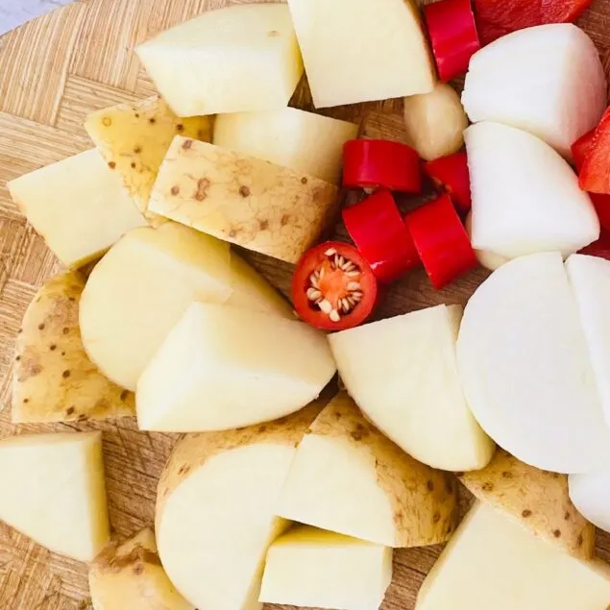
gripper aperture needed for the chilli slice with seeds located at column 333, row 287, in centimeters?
2.0 cm
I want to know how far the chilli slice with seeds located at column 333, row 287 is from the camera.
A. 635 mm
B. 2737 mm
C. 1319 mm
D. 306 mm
D
